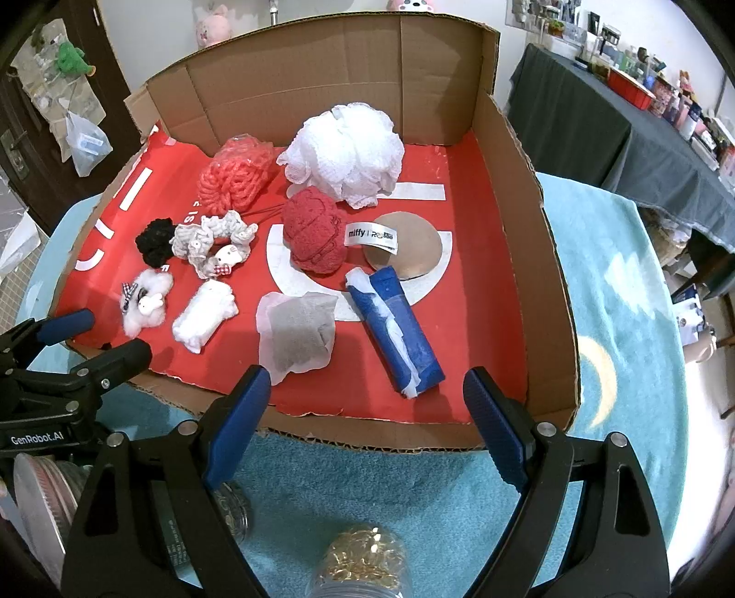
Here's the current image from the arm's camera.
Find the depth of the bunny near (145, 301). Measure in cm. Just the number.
16.7
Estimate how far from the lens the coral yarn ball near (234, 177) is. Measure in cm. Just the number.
19.0
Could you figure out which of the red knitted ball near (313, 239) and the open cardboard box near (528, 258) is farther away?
red knitted ball
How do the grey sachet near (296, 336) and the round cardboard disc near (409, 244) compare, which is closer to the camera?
grey sachet
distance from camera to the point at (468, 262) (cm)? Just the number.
18.3
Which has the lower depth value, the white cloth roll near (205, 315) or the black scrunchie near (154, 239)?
white cloth roll
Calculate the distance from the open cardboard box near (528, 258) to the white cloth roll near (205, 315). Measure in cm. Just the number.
19.0
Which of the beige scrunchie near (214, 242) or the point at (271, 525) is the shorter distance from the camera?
point at (271, 525)
